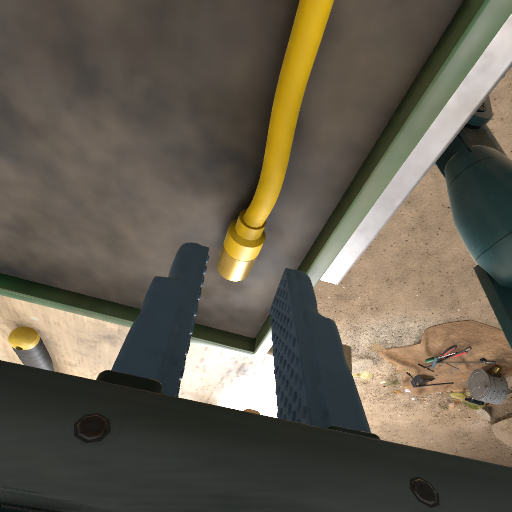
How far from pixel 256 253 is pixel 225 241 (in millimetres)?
15

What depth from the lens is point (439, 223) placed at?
4.685 ft

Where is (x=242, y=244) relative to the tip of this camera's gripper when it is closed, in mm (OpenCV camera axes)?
(0, -14, 18)

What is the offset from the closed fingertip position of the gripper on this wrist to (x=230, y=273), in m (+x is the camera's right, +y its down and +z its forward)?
(-0.006, -0.001, 0.034)

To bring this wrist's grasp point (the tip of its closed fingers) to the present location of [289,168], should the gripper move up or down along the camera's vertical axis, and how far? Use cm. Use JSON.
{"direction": "up", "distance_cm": 4.4}

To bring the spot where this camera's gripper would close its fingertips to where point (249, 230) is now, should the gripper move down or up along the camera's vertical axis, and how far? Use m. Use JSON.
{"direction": "up", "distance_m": 0.020}

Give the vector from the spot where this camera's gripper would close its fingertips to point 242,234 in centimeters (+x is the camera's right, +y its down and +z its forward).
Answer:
(0.0, -1.8, 1.7)

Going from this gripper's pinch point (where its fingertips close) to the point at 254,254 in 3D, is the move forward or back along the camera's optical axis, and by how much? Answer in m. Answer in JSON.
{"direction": "forward", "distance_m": 0.025}

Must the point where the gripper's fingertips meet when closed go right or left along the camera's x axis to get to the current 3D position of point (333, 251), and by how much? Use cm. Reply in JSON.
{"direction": "right", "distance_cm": 4.0}

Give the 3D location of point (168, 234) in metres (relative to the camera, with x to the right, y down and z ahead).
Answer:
(-0.043, -0.011, 0.197)

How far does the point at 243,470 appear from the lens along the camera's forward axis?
55mm

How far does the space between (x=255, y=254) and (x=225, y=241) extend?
0.01 metres

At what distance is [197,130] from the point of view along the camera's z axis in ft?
0.49

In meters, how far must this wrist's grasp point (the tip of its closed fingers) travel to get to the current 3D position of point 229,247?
0.03

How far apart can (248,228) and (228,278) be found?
0.113 feet

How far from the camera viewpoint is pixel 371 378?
244.5 cm

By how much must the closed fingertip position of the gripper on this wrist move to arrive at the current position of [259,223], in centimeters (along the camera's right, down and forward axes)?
(0.7, -2.2, 1.2)

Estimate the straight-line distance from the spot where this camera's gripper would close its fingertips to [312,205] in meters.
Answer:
0.05

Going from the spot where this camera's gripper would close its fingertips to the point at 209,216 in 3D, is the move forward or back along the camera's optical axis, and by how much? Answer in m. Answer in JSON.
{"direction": "forward", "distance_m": 0.031}

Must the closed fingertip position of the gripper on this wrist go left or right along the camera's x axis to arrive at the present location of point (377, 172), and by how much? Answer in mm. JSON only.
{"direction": "right", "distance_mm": 49}
